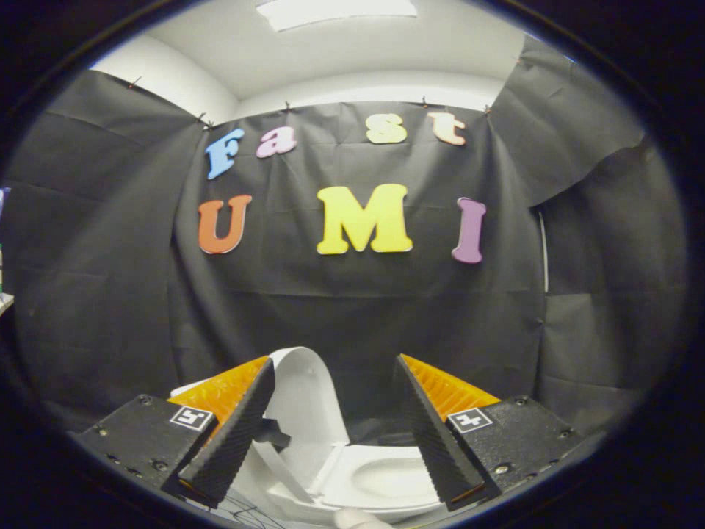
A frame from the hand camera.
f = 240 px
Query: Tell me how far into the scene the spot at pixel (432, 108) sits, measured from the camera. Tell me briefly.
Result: Estimated at 104.9 centimeters.
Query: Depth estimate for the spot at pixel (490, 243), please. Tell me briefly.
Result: Around 93.6 centimeters.
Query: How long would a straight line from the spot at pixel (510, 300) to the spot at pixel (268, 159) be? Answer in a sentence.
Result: That's roughly 146.4 centimeters.
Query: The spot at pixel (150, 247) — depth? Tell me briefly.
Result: 85.6 centimeters from the camera.
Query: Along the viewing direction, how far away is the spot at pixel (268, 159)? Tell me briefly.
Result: Around 111.6 centimeters.
